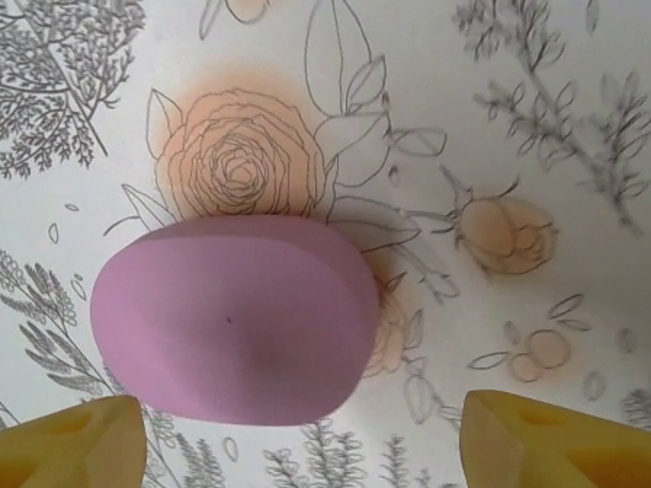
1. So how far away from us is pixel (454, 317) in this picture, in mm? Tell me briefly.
The depth of pixel (454, 317) is 125mm.
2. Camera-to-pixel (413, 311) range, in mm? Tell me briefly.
Pixel (413, 311) sits 126mm from the camera.
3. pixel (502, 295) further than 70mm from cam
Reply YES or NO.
YES
